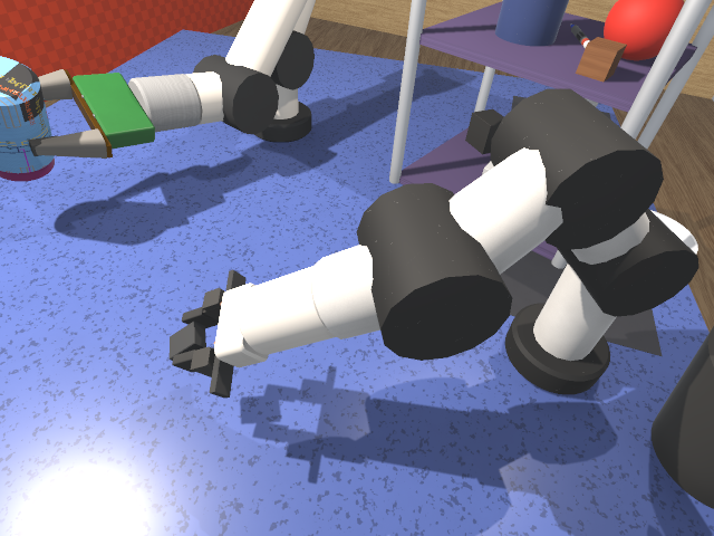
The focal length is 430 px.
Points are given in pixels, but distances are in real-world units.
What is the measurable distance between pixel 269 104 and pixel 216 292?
400 millimetres

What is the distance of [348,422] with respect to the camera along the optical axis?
427 mm

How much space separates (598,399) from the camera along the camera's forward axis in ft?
1.510

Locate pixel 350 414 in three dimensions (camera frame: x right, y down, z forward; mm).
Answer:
(-6, 146, 432)

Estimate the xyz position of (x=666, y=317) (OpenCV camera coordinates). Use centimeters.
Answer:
(39.0, 6.3, 54.8)

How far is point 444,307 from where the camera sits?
0.802ft

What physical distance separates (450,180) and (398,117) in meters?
0.141

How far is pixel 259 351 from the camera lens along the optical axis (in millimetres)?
324

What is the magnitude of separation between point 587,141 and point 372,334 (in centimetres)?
31.1

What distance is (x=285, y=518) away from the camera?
36.4cm

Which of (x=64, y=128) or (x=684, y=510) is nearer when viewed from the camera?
(x=684, y=510)

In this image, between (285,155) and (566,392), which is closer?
(566,392)

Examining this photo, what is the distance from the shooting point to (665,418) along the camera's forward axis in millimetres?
407

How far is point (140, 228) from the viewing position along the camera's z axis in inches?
24.10

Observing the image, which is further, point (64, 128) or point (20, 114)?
point (64, 128)

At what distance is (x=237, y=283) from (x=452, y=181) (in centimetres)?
45.8

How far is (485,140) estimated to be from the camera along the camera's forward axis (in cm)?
76.6
